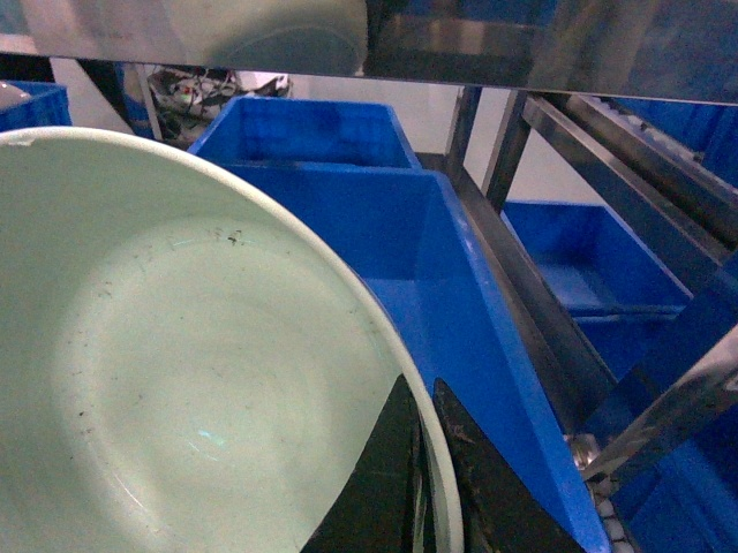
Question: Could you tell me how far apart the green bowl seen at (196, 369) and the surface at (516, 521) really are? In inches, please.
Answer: 3.4

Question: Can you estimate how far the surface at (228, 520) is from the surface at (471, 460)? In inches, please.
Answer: 3.0

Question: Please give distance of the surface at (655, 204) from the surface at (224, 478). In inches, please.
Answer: 23.1

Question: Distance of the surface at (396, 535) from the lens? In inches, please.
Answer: 2.4

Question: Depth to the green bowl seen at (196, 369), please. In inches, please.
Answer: 4.6

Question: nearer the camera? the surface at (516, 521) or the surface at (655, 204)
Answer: surface at (516, 521)

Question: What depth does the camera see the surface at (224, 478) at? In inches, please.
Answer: 4.7

